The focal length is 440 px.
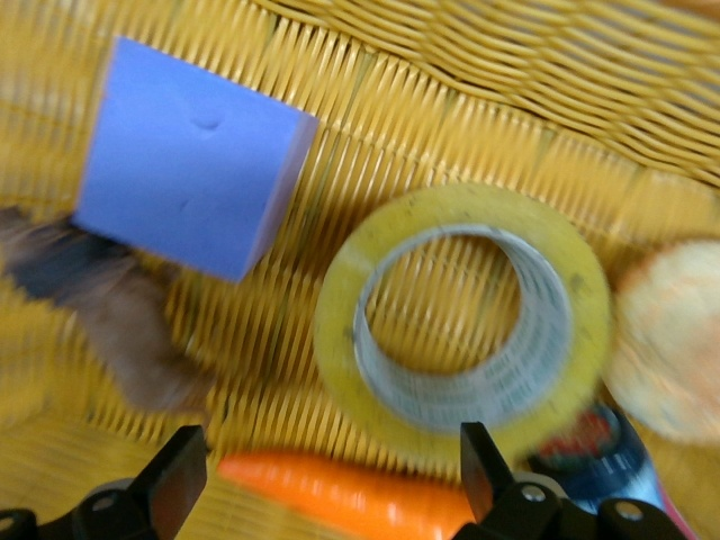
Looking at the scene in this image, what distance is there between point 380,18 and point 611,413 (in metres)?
0.186

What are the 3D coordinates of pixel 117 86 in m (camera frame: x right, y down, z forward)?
(-0.074, -0.056, 0.130)

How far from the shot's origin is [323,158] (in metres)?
0.185

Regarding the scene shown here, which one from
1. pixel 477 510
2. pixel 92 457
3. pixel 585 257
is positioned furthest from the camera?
pixel 92 457

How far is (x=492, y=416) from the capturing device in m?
0.176

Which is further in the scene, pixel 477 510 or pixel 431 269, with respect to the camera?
pixel 431 269

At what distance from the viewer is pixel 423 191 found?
0.478 feet

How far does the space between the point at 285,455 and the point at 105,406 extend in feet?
0.304

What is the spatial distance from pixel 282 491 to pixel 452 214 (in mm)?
154

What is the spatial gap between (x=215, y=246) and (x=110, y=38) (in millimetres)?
109

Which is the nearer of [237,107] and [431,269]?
[237,107]

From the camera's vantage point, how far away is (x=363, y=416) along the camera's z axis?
169mm

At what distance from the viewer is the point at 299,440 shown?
8.39 inches

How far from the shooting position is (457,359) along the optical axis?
0.665 ft

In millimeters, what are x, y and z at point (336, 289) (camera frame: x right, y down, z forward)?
(-9, 6, 155)

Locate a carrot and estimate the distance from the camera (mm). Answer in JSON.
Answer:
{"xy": [338, 495], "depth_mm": 203}

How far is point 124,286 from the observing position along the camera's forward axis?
0.160m

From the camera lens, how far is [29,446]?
0.649ft
